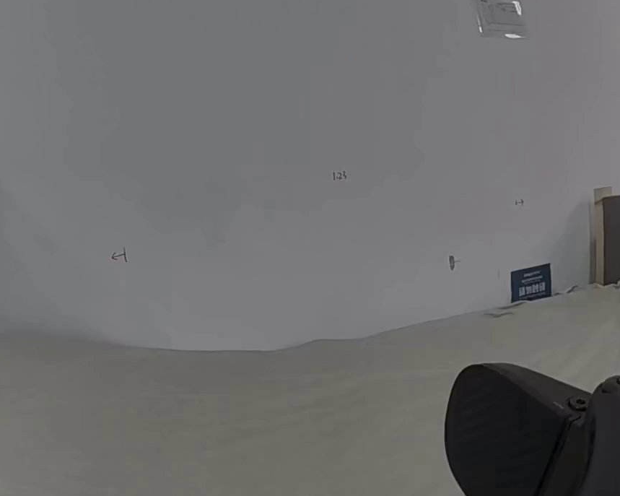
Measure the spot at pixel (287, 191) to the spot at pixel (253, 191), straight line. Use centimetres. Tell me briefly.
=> 9.5cm
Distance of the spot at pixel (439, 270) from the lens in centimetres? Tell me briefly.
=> About 122.5cm.
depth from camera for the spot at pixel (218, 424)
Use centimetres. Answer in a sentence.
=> Its depth is about 66.5cm.
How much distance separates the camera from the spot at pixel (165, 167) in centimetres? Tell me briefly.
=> Around 107.6cm.
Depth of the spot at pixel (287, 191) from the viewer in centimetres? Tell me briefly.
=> 113.5cm from the camera.
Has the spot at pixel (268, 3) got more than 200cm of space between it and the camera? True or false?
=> False
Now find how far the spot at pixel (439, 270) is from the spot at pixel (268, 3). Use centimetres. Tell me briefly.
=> 95.5cm
